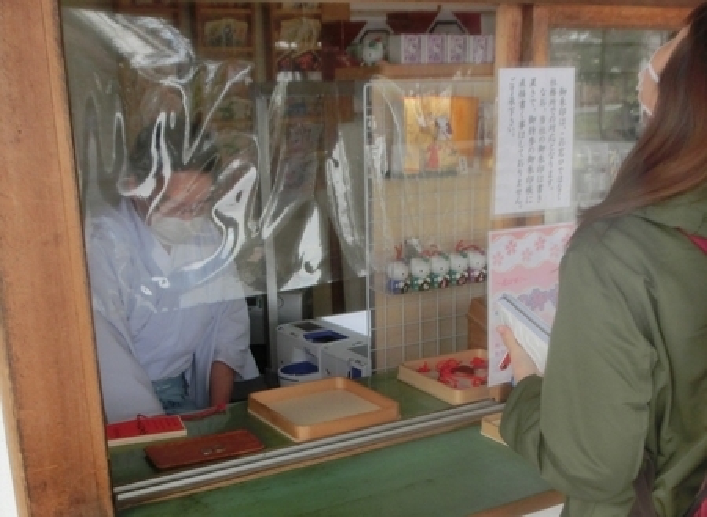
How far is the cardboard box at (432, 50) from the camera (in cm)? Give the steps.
Opposite edges: (434, 33), (433, 63)
Physical size ≈ 8.3 cm
Size in the image = √((434 - 433)² + (63 - 33)²) = 30 px
Focal length ≈ 730 px
Depth = focal length × physical size / size in the image = 730 × 8.3 / 30 = 202.0 cm
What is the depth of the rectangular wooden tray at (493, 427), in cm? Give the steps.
Opposite edges: (501, 412), (501, 444)
Physical size ≈ 6.6 cm
Size in the image = 444 - 412 = 32 px
Depth = focal length × physical size / size in the image = 730 × 6.6 / 32 = 150.6 cm
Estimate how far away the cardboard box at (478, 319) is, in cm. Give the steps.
Opposite edges: (477, 297), (477, 348)
Physical size ≈ 13.9 cm
Size in the image = 348 - 297 = 51 px
Depth = focal length × physical size / size in the image = 730 × 13.9 / 51 = 199.0 cm
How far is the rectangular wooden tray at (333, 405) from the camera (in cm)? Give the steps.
Opposite edges: (264, 422), (389, 398)
Physical size ≈ 28.6 cm
Size in the image = √((389 - 264)² + (422 - 398)²) = 127 px
Depth = focal length × physical size / size in the image = 730 × 28.6 / 127 = 164.4 cm
